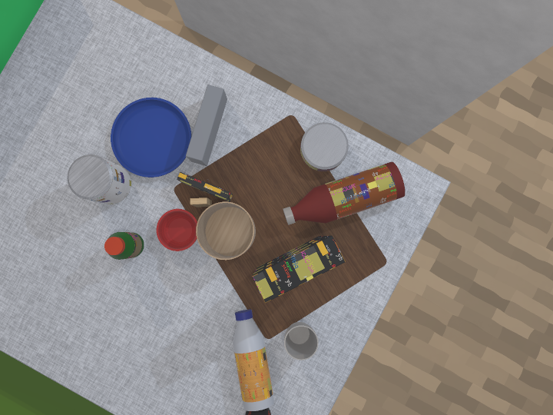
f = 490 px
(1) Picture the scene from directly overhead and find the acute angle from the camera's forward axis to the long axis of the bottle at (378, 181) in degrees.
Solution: 69°.
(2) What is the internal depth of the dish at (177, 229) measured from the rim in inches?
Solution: 1 inch.
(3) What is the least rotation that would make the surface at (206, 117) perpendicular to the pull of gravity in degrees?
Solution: 0°.
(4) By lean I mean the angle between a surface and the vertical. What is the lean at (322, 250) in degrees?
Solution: 90°.
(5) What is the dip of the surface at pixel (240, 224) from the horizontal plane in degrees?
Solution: 0°.
